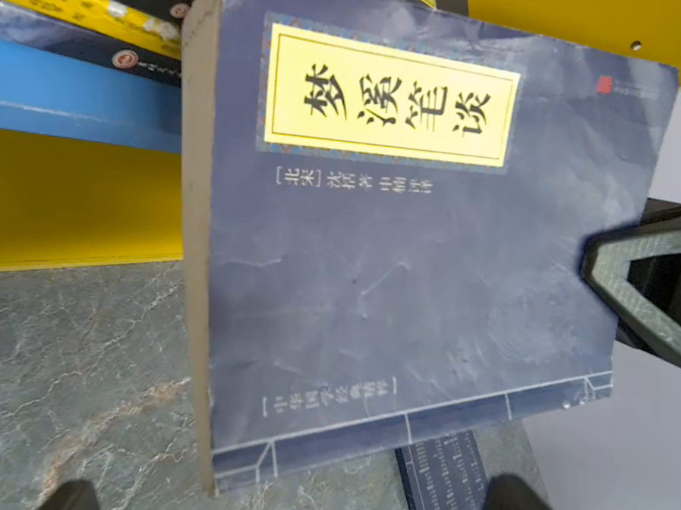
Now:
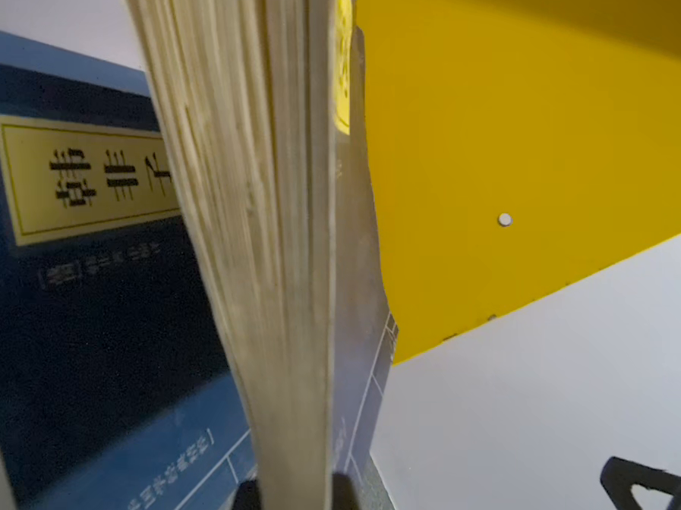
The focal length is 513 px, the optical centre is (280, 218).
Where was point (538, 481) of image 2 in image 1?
[649, 384]
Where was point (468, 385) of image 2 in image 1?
hidden
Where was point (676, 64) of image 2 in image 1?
out of view
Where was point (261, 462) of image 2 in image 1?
moved
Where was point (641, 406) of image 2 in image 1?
out of view
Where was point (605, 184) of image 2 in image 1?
out of view
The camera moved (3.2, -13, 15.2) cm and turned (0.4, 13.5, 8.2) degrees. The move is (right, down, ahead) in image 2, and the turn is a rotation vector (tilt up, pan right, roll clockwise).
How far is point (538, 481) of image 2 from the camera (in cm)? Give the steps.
Same point in image 1: (649, 384)
Lens distortion: small, but non-square pixels can throw off triangulation
Depth ~ 55.7 cm
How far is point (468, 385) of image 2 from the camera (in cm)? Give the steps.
Same point in image 1: hidden, so can't triangulate
Depth ~ 56.6 cm
